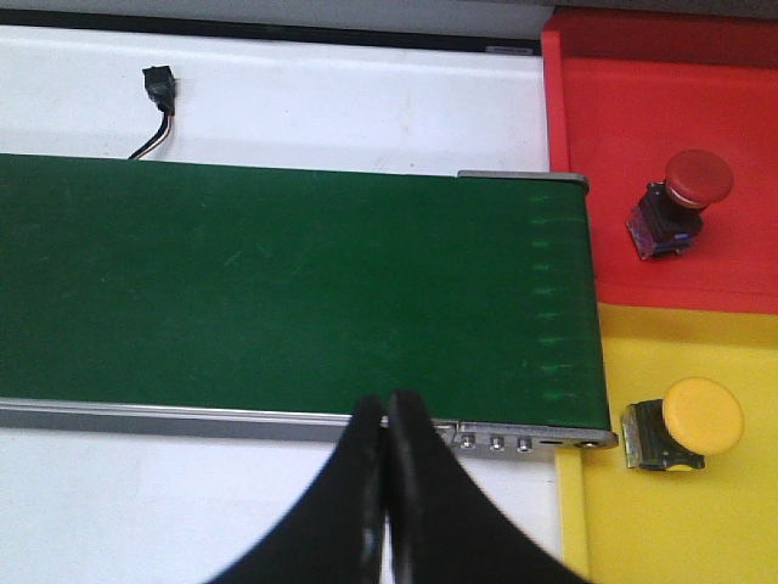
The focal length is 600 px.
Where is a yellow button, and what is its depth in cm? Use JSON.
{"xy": [703, 414], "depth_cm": 29.4}
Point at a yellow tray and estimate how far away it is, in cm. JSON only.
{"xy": [636, 526], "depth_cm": 34.2}
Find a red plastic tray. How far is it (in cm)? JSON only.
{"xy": [644, 88], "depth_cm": 48.6}
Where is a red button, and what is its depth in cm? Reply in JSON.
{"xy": [698, 177], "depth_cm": 35.6}
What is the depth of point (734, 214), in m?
0.43
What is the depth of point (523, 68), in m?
0.50
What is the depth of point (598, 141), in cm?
46.3
